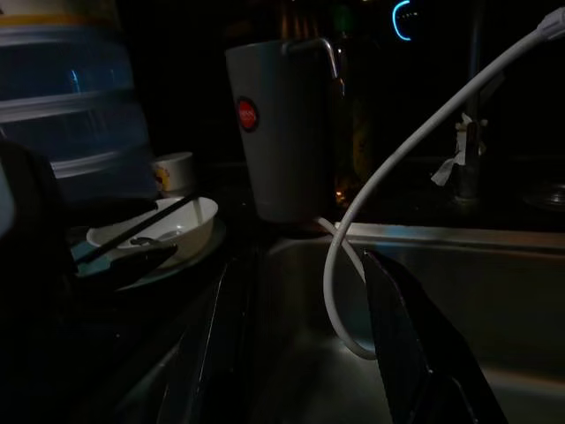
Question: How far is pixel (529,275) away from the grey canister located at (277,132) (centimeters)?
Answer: Estimated: 34.7 centimeters.

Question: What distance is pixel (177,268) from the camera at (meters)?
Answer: Roughly 0.406 meters from the viewpoint.

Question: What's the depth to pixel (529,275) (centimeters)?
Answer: About 41.9 centimeters from the camera.

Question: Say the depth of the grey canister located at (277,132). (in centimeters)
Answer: Maybe 46.5 centimeters.

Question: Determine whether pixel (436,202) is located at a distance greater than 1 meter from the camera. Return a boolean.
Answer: False

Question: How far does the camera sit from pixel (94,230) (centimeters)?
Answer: 42.8 centimeters or so.

